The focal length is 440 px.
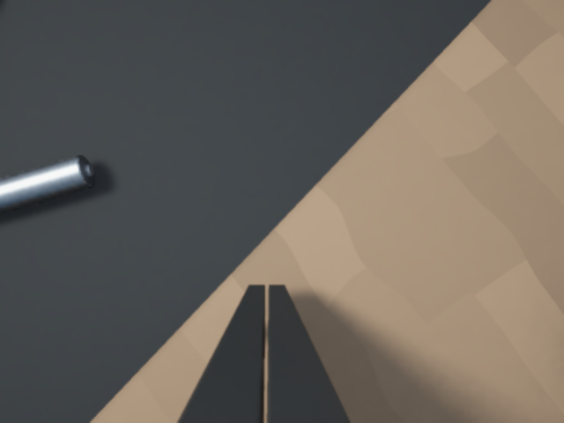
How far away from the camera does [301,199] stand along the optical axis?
0.450 ft

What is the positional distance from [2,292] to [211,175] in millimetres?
74

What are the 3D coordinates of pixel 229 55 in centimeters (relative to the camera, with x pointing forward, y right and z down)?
(14.4, -1.7, -5.1)

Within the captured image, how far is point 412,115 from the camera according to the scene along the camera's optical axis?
13.9cm

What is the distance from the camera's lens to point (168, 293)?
135mm

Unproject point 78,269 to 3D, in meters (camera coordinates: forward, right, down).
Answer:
(0.138, -0.063, 0.018)

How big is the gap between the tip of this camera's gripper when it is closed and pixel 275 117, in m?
0.058

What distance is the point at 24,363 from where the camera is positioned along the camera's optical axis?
0.442 feet

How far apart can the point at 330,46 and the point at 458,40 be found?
0.134 feet

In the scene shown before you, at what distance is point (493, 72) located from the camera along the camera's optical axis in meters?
0.139

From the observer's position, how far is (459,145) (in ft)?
0.449

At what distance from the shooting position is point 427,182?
0.446ft

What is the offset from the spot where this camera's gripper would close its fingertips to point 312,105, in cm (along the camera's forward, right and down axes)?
(1.5, 1.4, -6.0)

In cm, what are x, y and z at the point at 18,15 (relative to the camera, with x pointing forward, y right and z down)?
(15.0, -8.9, -6.6)

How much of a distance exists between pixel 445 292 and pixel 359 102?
0.209ft

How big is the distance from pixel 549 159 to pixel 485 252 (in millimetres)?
35

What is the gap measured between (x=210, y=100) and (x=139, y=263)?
5.6 cm

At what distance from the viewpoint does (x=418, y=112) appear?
0.456 feet

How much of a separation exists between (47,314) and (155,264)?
0.120 ft

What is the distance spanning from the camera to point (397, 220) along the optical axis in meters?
0.135

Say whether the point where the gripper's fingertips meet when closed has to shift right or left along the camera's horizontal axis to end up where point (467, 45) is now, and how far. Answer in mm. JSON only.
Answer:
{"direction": "right", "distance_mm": 63}
